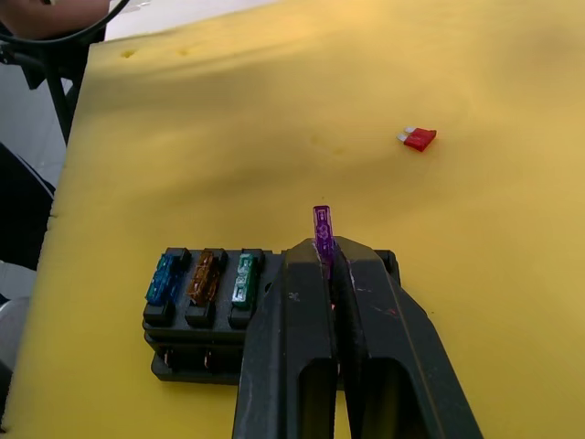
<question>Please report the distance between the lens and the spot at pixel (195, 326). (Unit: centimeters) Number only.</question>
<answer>12.2</answer>
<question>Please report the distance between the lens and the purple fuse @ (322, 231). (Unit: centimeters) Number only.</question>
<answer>10.3</answer>
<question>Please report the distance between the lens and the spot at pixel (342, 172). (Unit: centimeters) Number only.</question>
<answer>19.9</answer>
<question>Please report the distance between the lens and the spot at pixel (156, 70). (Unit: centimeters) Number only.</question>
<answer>29.8</answer>
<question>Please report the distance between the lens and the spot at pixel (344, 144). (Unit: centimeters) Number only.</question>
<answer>21.5</answer>
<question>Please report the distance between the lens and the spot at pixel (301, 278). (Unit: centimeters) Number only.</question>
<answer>7.3</answer>
